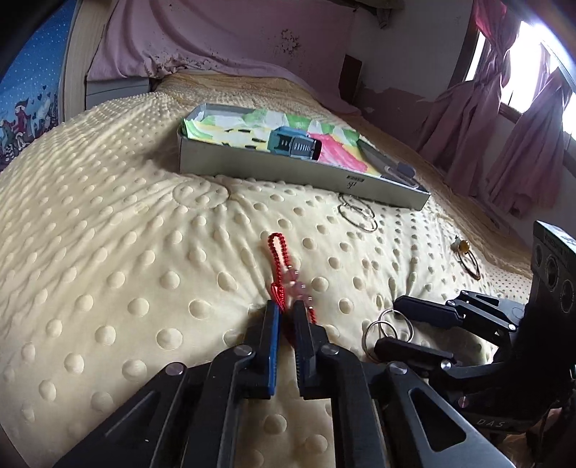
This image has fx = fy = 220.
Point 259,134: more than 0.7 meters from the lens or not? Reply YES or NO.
NO
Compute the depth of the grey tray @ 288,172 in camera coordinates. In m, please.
0.207 meters
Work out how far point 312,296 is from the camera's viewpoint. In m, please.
0.124 meters
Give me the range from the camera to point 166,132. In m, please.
0.242 meters
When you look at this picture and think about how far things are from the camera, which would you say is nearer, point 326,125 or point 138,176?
point 138,176
